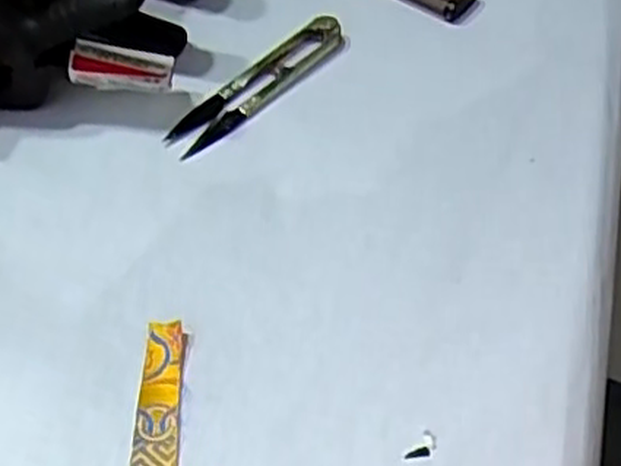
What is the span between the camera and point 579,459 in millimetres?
286

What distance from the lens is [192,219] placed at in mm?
346

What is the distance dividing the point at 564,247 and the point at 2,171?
242mm

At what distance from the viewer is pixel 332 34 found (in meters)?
0.400

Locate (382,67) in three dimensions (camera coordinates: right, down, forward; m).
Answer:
(0.035, -0.081, 0.408)

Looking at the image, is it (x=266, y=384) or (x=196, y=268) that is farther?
(x=196, y=268)

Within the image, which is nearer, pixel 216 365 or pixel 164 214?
pixel 216 365

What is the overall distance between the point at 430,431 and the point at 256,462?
0.060 metres

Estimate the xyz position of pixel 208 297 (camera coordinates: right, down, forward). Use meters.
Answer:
(-0.040, 0.025, 0.327)

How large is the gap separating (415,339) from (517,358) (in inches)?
1.47

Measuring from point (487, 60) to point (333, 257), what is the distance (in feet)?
0.457

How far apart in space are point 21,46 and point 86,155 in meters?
0.055

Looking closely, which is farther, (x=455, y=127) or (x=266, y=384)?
(x=455, y=127)

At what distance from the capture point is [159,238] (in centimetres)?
34.4

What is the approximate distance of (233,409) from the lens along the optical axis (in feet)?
0.975

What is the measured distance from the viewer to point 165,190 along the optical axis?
0.356 m

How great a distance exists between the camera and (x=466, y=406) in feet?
0.969

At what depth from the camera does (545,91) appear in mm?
380

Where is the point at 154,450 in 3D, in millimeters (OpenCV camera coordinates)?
(-54, 75, 285)

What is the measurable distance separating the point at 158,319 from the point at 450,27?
0.678ft

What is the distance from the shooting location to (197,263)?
1.103 feet
